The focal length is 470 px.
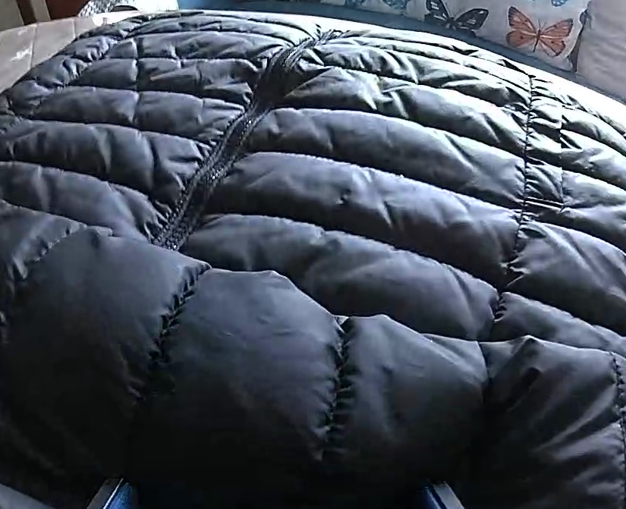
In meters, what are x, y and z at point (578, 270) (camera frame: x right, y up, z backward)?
(0.117, -0.001, -0.182)

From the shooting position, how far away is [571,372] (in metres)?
0.13

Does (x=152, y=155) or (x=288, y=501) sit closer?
(x=288, y=501)

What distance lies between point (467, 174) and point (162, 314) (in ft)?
0.53

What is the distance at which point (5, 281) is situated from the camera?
137 millimetres

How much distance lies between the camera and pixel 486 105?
0.860 ft

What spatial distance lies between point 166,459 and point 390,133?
0.19 meters

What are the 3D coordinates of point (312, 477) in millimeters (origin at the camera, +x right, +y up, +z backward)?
(0, -59, -114)

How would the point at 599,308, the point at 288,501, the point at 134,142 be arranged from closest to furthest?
the point at 288,501 < the point at 599,308 < the point at 134,142

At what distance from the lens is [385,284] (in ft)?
0.58

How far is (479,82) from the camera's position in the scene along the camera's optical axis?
0.28 meters

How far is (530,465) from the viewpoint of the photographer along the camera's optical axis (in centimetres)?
11.7

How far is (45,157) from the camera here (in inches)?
9.02

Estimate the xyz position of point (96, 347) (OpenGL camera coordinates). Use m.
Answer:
(-0.063, -0.025, -0.123)

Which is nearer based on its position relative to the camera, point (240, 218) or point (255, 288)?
point (255, 288)

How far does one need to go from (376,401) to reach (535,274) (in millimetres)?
106

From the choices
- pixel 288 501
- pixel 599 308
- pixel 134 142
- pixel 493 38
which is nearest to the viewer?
pixel 288 501

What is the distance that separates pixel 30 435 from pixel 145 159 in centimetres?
15.3

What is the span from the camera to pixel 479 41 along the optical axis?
58.66 inches

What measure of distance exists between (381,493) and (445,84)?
25.4 cm

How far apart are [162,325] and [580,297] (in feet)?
0.54

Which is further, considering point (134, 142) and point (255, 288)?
point (134, 142)

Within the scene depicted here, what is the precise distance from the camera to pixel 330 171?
0.22 meters
